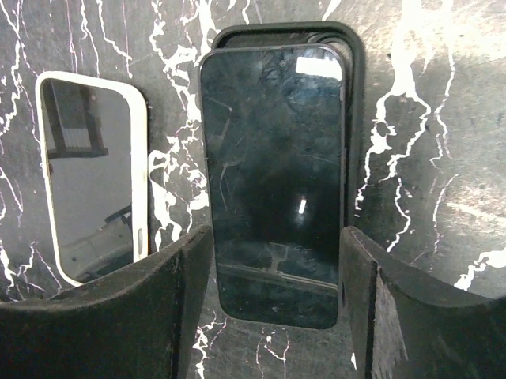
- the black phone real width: 7.0 cm.
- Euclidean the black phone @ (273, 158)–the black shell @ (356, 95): 4.8 cm.
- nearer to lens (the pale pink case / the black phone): The black phone.
